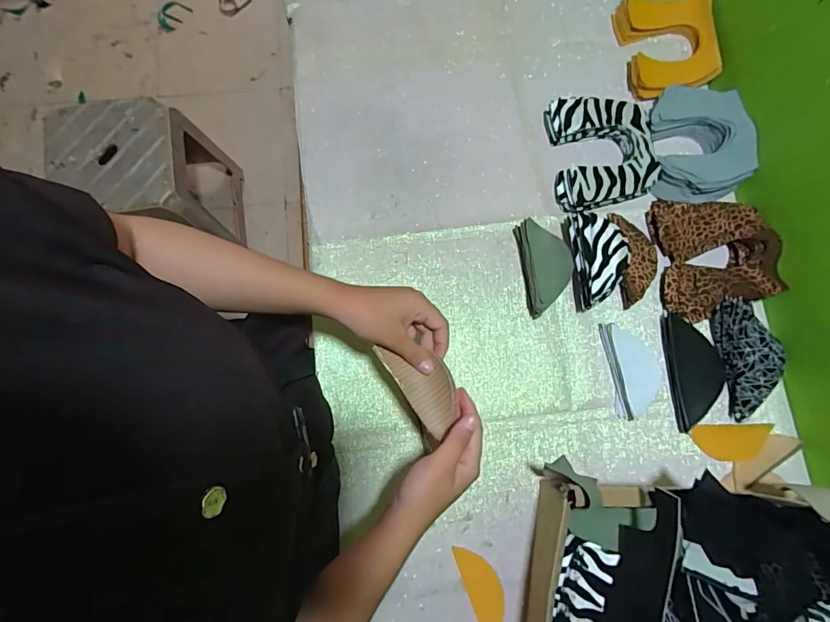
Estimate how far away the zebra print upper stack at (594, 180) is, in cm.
60.4
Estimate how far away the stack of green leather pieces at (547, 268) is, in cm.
56.5
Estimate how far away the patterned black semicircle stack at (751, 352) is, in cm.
54.7
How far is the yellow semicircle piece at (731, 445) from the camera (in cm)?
54.2
